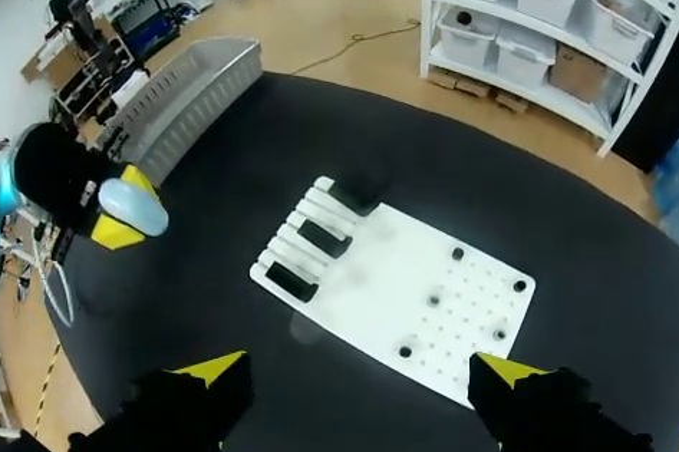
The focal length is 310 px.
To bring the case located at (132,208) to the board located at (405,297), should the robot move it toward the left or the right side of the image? right
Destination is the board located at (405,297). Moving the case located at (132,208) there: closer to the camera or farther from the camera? farther
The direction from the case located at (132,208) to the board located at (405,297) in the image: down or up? down
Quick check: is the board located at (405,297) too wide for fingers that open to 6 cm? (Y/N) Y
